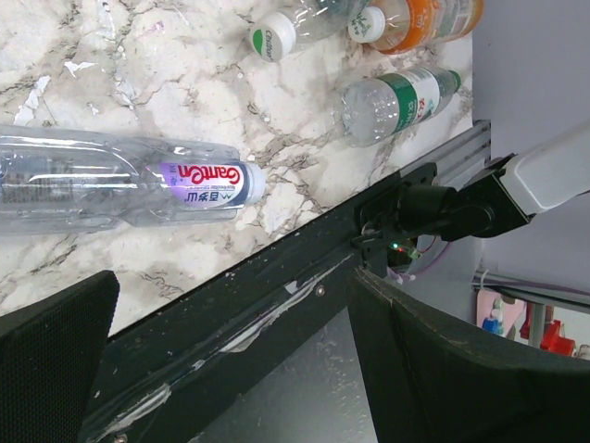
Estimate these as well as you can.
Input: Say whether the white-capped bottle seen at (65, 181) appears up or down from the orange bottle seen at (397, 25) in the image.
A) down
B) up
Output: A) down
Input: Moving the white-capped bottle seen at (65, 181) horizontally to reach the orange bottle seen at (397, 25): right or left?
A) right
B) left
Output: A) right
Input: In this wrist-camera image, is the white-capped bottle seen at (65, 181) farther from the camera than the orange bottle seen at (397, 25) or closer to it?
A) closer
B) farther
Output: A) closer
